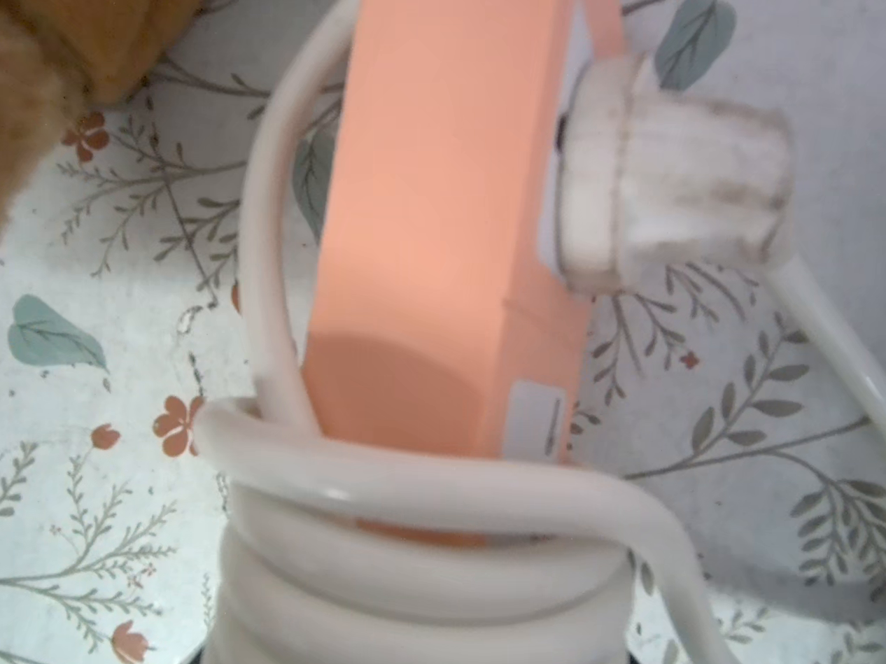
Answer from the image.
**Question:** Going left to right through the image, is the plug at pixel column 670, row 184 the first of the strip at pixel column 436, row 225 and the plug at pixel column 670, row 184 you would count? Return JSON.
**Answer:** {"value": "no"}

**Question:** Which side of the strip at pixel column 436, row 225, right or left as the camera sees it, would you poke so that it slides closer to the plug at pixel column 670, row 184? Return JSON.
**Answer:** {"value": "left"}

